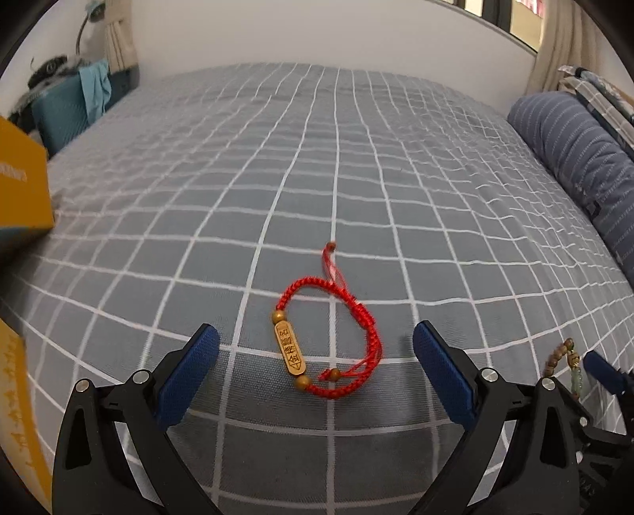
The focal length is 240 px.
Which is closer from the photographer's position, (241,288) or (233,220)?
(241,288)

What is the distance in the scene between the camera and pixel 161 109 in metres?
0.466

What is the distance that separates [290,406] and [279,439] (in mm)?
17

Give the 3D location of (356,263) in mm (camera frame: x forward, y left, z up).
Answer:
(160, -27, -2)

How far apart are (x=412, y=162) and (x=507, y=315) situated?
0.765 feet

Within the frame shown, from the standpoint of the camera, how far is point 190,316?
121mm

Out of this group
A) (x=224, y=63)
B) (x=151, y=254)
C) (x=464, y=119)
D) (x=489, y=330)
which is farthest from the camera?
(x=224, y=63)

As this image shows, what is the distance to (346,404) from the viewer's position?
0.323 ft

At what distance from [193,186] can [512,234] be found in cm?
34.4

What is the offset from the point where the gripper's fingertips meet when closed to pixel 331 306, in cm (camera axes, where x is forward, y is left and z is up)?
(0.5, -0.9, 0.9)

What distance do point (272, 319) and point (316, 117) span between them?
392 millimetres

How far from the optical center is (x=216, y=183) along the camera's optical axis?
8.60 inches

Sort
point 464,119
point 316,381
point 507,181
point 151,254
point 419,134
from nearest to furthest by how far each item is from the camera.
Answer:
point 316,381, point 151,254, point 507,181, point 419,134, point 464,119

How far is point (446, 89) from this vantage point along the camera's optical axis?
0.614m

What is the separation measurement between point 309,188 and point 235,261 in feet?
0.350

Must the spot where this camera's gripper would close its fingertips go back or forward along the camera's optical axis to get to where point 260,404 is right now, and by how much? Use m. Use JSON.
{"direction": "back", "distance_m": 0.035}

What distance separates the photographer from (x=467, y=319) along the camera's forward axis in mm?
132

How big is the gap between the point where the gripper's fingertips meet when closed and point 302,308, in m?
0.011

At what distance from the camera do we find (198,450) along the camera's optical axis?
75 mm

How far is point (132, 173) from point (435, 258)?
361 millimetres

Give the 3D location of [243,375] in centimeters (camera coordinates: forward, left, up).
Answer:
(10.4, 3.4, -5.5)

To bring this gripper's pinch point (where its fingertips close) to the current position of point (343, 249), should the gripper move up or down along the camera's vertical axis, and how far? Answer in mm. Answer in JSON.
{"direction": "up", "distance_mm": 42}

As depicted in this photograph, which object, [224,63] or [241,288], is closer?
[241,288]

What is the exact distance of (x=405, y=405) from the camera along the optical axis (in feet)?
0.320

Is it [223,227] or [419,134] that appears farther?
[419,134]

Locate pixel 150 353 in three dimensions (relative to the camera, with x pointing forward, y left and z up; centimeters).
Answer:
(10.2, 8.9, -5.0)

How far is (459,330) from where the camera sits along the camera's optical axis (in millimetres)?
127
